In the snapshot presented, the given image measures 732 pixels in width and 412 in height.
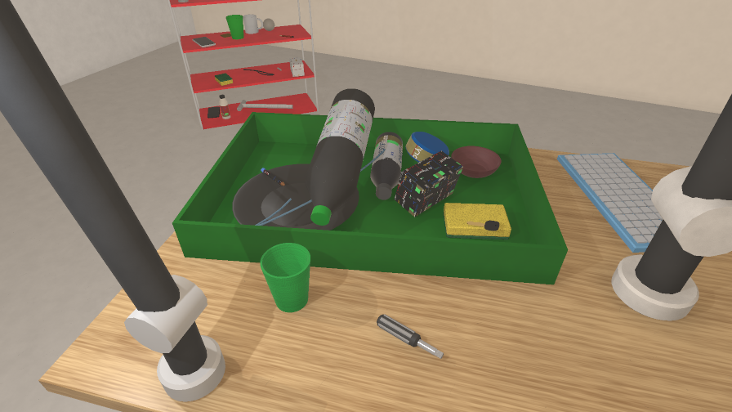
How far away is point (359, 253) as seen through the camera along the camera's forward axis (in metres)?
0.66

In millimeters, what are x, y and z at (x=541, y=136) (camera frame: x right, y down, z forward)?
(982, -391, 2363)

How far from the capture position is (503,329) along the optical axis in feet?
1.95

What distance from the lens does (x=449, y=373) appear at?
21.24 inches

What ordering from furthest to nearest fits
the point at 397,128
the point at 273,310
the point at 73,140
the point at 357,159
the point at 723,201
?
the point at 397,128, the point at 357,159, the point at 273,310, the point at 723,201, the point at 73,140

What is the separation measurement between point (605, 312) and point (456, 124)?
1.596ft

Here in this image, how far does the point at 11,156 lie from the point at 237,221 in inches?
85.16

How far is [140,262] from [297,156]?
58.2 cm

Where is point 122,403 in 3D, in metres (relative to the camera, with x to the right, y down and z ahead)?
(-0.296, 0.239, 0.512)

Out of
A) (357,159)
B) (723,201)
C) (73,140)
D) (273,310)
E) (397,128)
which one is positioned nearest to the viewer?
(73,140)

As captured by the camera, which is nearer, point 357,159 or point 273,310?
point 273,310

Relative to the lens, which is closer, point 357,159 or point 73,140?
point 73,140

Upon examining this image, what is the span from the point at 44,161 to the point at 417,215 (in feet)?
1.90

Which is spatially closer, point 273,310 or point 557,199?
point 273,310

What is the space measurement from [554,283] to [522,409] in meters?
0.22

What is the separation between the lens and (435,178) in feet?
2.45

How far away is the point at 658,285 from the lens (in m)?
0.60

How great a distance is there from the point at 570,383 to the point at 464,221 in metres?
0.30

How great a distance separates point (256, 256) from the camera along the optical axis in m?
0.69

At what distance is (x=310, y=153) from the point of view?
96.8cm

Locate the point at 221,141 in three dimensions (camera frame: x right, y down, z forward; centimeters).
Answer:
(-79.3, -35.7, 232.0)

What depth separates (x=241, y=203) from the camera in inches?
31.20

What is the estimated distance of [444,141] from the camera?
0.96m
